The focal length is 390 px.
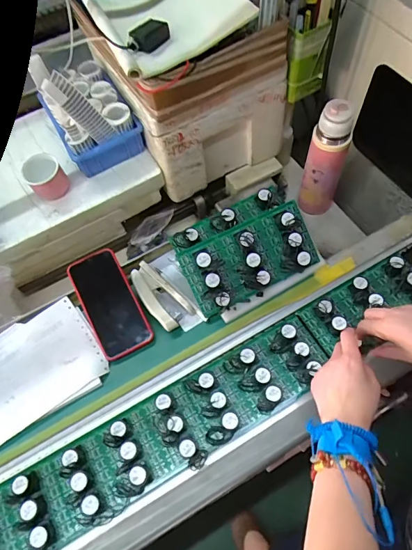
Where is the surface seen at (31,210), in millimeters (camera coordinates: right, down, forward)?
(-300, -111, 667)

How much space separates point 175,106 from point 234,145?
185 mm

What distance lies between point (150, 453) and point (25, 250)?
38.6cm

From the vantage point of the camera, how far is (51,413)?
1.786 ft

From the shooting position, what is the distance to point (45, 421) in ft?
1.772

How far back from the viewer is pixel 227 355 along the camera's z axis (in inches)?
22.47

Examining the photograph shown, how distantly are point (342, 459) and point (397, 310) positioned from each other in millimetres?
200

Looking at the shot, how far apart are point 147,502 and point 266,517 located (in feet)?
2.268

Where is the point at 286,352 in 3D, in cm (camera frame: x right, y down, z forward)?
(11.9, 11.5, 57.4)

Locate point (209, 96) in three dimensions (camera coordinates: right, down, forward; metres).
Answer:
(0.006, -0.268, 0.582)

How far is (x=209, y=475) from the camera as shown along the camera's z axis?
1.649ft

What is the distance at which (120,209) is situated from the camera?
69.9cm

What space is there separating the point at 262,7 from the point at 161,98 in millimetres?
194

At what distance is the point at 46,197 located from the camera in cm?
65.5

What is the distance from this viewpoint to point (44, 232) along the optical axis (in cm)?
65.0

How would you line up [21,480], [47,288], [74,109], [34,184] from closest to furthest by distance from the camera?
[21,480] → [74,109] → [34,184] → [47,288]

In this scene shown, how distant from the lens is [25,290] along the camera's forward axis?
70.9 cm

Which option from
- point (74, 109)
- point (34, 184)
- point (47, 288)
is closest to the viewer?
point (74, 109)

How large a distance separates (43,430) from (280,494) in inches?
29.88

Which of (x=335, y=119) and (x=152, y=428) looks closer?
(x=152, y=428)

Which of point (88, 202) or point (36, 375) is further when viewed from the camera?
point (88, 202)

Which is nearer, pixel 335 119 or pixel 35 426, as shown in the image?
pixel 35 426

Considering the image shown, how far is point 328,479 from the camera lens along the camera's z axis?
36.1 centimetres
